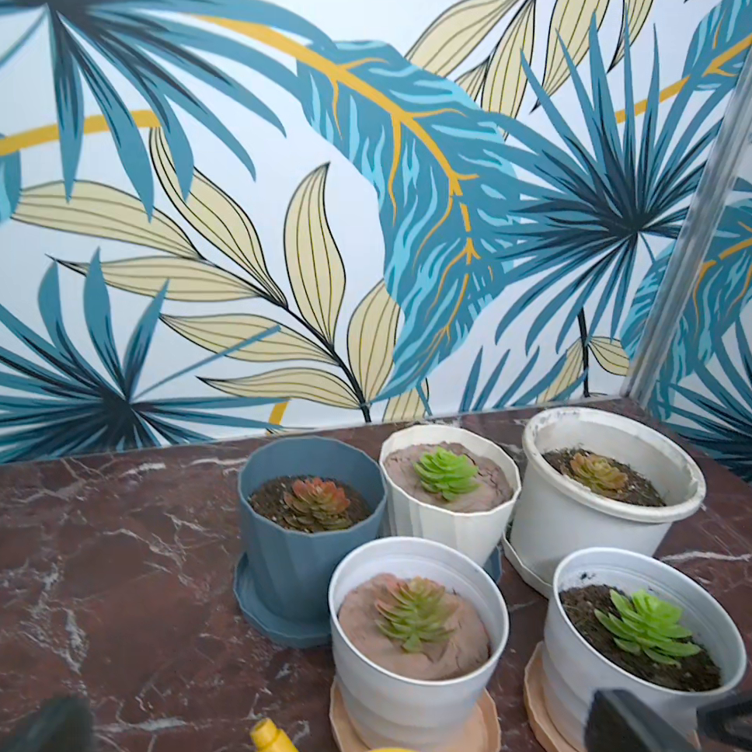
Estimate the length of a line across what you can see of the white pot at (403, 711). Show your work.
Actual span ≈ 12.1 cm
Edges: (332, 645), (504, 645)
Span in pixels = 504 - 332 = 172 px
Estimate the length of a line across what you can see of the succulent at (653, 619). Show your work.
Actual span ≈ 4.3 cm
Edges: (637, 653), (663, 600)
Span in pixels = √((663 - 637)² + (653 - 600)²) = 59 px
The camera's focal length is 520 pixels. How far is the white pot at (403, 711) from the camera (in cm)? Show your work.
Distance = focal length · actual span / span in pixels = 520 · 12.1 / 172 = 36.6 cm
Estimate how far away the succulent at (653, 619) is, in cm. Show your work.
Distance = focal length · actual span / span in pixels = 520 · 4.3 / 59 = 37.9 cm
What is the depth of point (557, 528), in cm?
51.3
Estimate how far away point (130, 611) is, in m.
0.497
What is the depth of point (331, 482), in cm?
51.4
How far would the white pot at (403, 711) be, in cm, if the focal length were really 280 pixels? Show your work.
Distance = focal length · actual span / span in pixels = 280 · 12.1 / 172 = 19.7 cm
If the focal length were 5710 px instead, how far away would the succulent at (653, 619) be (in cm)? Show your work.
Distance = focal length · actual span / span in pixels = 5710 · 4.3 / 59 = 416.2 cm
